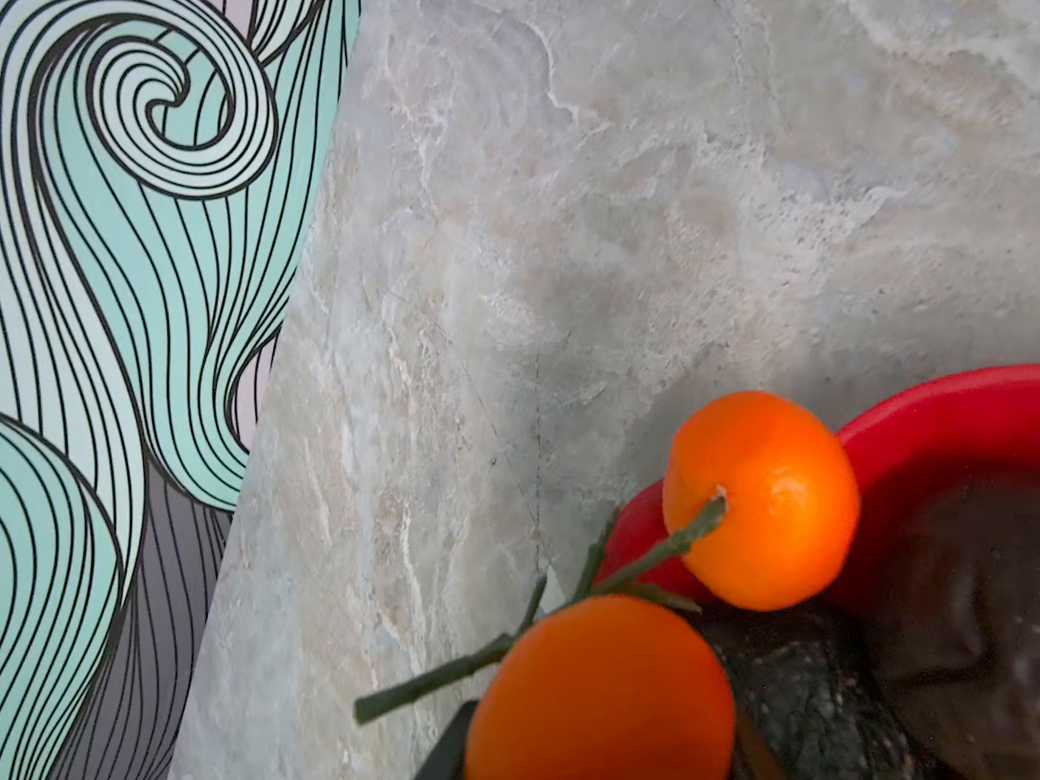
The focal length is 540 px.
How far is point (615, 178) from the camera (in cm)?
22.8
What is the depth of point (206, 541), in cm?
44.3
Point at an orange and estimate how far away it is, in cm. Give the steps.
Position in the image: (601, 725)
Opposite edges: (467, 739), (733, 739)
Span in pixels = 733 - 467 = 266 px
Physical span ≈ 3.7 cm
Depth = focal length * physical span / span in pixels = 540 * 3.7 / 266 = 7.5 cm
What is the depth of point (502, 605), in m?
0.254
